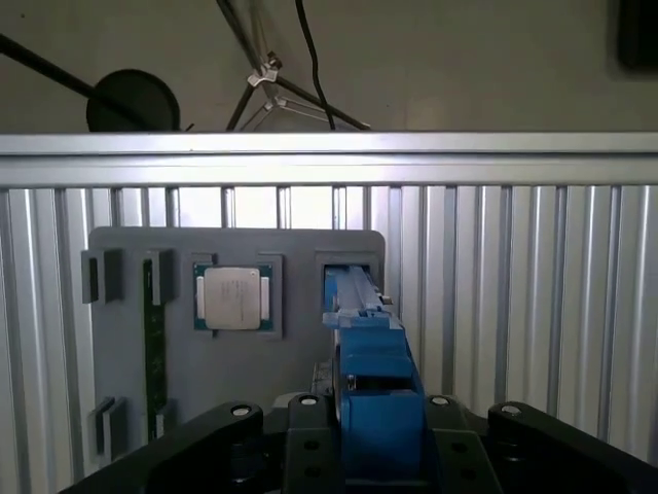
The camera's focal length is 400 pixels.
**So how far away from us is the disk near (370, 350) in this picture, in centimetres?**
11.1

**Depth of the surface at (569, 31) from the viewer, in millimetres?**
1068

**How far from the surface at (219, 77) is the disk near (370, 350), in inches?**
44.4

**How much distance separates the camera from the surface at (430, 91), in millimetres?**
1074

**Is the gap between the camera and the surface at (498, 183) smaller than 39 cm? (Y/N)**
Y

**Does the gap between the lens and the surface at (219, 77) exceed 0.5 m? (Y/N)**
Y

